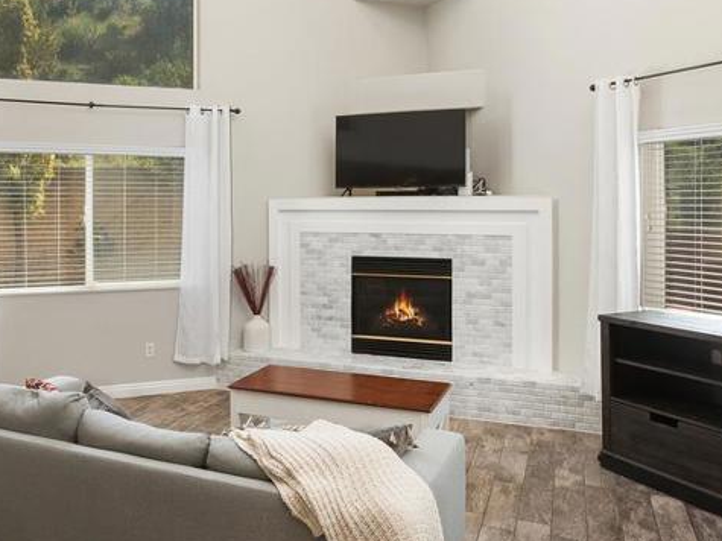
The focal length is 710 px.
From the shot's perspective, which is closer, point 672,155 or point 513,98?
point 672,155

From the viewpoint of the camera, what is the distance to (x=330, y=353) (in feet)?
19.2

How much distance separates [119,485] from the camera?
8.11 feet

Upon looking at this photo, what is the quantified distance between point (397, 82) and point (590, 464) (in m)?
3.20

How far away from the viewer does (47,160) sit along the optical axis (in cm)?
512

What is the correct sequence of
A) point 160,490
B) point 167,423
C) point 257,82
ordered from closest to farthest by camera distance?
point 160,490 → point 167,423 → point 257,82

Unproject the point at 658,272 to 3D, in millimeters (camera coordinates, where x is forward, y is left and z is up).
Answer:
(4809, -1824, 11)

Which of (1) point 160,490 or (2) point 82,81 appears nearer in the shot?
(1) point 160,490

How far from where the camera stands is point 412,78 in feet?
19.2

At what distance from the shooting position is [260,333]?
5.85 meters

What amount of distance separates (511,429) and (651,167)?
6.35 ft

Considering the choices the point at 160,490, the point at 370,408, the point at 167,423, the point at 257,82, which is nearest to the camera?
the point at 160,490

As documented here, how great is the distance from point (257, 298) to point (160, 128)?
1.60 m

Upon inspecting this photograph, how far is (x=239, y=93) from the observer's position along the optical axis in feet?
18.9

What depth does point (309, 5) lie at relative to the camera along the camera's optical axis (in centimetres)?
602

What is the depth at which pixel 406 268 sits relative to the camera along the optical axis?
5734 millimetres

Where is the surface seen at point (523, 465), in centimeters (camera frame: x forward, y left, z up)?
(443, -90, -111)

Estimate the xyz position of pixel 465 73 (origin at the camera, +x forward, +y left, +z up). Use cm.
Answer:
(569, -80, 157)

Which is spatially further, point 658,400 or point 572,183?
point 572,183

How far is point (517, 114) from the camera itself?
5.56 metres

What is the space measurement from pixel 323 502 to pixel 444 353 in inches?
140

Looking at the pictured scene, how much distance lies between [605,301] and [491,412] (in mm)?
1158

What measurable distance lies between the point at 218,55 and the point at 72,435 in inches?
153
